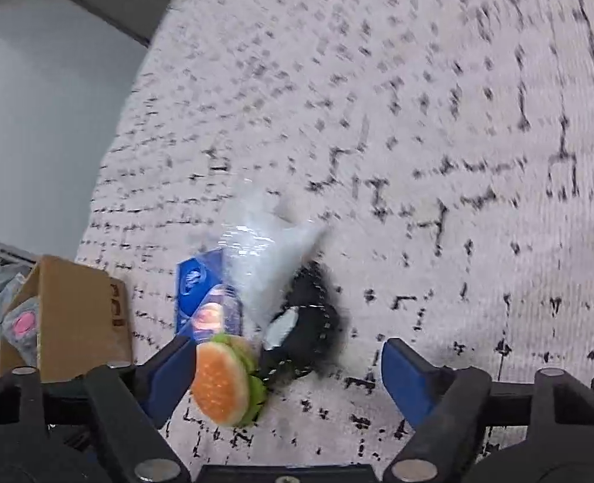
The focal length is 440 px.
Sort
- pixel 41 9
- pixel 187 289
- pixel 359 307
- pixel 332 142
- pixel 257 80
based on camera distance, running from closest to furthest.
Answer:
1. pixel 359 307
2. pixel 332 142
3. pixel 187 289
4. pixel 257 80
5. pixel 41 9

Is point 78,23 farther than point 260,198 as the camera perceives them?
Yes

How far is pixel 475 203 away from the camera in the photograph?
0.612 feet

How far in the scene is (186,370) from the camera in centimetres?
12.8

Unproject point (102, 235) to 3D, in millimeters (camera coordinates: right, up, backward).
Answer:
(-233, 8, -492)

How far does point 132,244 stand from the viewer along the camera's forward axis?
0.442m

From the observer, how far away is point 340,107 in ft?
0.914

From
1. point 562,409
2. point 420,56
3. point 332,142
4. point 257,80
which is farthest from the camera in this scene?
point 257,80

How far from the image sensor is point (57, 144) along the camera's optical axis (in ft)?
4.337

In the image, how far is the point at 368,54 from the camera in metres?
0.277

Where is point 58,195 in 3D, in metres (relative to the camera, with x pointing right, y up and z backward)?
(-0.812, 0.157, -1.333)

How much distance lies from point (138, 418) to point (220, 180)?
294 mm

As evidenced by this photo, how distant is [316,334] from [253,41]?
30.3 cm

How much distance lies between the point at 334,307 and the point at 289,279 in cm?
3.3

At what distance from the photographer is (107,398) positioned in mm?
78

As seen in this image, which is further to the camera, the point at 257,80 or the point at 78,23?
the point at 78,23

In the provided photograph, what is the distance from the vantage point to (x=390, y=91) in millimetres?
251

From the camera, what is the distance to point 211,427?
0.900 ft

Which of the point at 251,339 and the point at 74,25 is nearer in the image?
the point at 251,339

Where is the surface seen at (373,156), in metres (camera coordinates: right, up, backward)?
(0.043, 0.048, -0.244)

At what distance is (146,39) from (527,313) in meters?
1.725

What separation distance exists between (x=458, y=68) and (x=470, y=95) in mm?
22

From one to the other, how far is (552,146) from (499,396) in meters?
0.132
